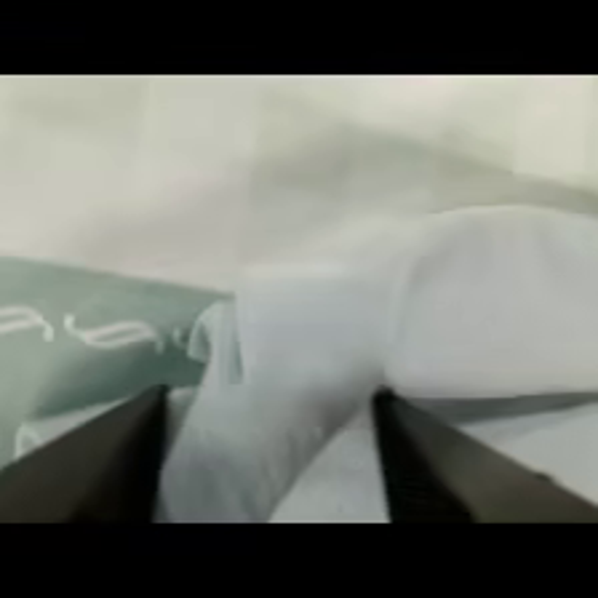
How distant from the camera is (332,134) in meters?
0.238

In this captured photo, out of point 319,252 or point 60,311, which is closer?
point 60,311

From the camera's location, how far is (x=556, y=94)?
0.285m

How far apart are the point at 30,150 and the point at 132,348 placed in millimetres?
68

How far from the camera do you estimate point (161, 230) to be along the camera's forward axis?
0.213m

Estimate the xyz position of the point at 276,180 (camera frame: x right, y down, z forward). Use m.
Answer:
(-0.001, -0.046, 0.230)

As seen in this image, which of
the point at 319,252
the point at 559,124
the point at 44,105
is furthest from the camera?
the point at 559,124

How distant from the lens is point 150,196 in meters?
0.211

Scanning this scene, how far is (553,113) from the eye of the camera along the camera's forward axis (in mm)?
285

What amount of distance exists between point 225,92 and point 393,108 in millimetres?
69

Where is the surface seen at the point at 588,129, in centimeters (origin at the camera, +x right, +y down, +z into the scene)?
(14.2, -8.3, 29.5)

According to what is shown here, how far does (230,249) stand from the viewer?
22.5cm

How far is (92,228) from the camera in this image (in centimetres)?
20.3

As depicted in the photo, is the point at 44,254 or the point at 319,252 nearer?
the point at 44,254

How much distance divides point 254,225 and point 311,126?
0.140 feet

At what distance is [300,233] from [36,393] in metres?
0.106

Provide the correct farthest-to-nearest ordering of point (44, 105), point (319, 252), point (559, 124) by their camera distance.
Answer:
point (559, 124) → point (319, 252) → point (44, 105)

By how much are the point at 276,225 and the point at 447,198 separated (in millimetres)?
78

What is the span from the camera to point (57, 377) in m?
0.198

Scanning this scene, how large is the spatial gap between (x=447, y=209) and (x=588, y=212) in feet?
0.274

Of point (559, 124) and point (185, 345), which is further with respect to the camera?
point (559, 124)

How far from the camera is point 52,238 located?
19.8 cm

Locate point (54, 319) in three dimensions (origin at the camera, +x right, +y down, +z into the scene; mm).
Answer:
(-69, 3, 197)
